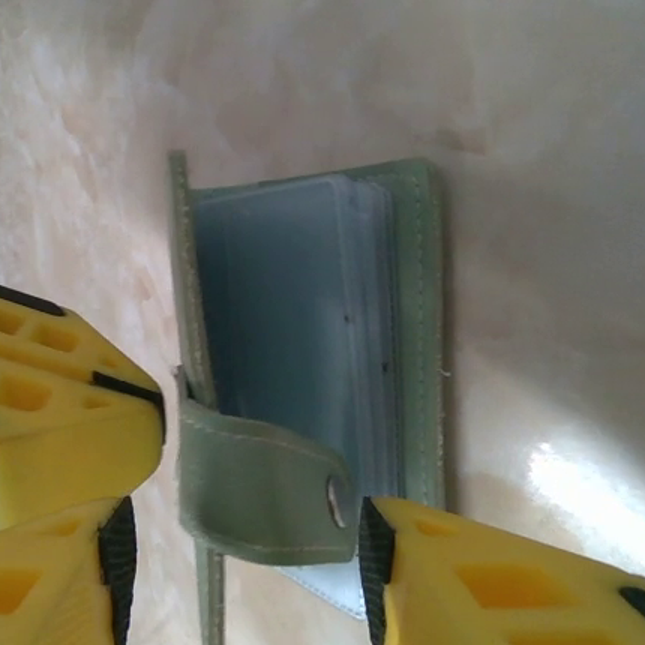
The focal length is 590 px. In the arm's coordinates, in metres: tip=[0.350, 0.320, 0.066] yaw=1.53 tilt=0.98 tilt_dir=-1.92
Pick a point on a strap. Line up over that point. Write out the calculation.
Strap: at (267, 483)
Spot straight below the gripper: (435, 450)
Error right in the image ≈ -0.010 m
Error up in the image ≈ 0.000 m
Image right, in the arm's axes = (cos(yaw), sin(yaw)) = (cos(1.53), sin(1.53)) = (0.041, 0.999)
Image up, in the arm's axes = (-sin(yaw), cos(yaw)) = (-0.999, 0.041)
Move = error right × image right + error up × image up = -0.010 × (0.041, 0.999) + 0.000 × (-0.999, 0.041) = (0.000, -0.010) m
New position = tip + move = (0.350, 0.320) + (0.000, -0.010) = (0.350, 0.310) m
Length of the move = √(0.000² + (-0.010)²) = 0.010 m
Lined up to begin with (within 0.02 m)? 0.010 < 0.02, so yes
